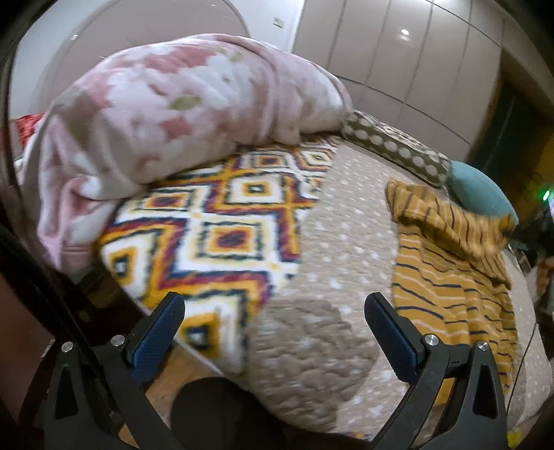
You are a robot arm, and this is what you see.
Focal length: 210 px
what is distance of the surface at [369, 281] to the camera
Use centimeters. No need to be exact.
Close to 24cm.

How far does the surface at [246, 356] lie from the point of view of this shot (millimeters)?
It's 159mm away.

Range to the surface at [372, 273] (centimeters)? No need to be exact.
Maybe 26cm.

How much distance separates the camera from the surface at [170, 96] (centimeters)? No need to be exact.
About 24cm.

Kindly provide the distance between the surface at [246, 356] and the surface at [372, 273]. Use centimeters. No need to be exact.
~19cm

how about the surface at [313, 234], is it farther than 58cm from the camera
No.

